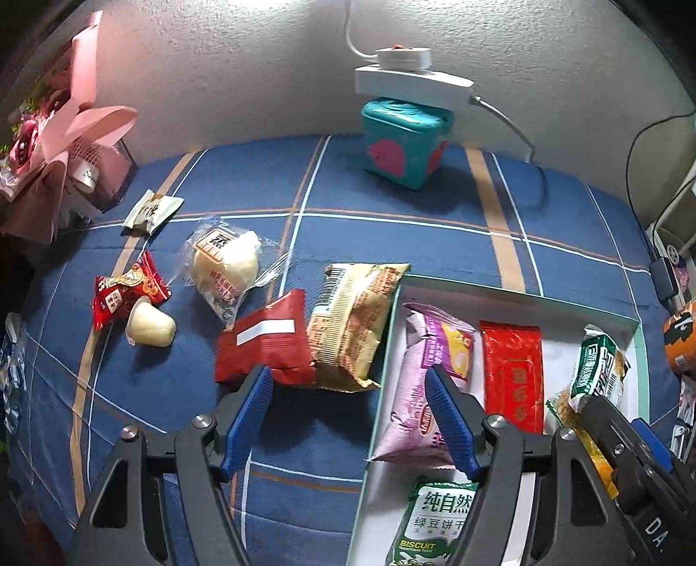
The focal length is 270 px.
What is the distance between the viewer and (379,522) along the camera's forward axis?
13.8 cm

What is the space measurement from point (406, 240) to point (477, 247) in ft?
0.235

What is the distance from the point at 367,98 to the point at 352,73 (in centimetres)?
4.1

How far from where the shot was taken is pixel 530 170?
0.296 metres

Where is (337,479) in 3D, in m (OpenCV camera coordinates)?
(-0.006, 0.127, 0.157)

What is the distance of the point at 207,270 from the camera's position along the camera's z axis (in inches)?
7.29

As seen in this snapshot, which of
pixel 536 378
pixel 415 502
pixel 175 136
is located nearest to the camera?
pixel 415 502

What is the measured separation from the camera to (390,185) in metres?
0.275

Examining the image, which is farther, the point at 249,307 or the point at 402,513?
the point at 249,307

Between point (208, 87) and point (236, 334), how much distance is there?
0.348m

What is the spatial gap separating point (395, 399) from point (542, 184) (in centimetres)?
36.3

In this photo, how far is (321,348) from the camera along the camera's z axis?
159 mm

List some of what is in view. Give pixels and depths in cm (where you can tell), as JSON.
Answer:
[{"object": "rough white wall", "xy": [217, 65]}, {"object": "tan packet", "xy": [352, 322], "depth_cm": 16.4}, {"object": "teal cube", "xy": [404, 144], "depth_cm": 22.1}, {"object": "pale sachet", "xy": [150, 211], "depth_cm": 26.0}, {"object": "wrapped bun", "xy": [226, 265], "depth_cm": 18.4}, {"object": "red candy wrapper", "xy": [122, 291], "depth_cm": 19.1}]

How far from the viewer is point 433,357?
148 mm

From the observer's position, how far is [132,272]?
7.89 inches

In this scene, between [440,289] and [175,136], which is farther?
[175,136]

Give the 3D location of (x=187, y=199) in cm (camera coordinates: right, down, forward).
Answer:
(-20.8, -12.9, 28.9)

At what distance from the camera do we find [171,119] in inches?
11.26
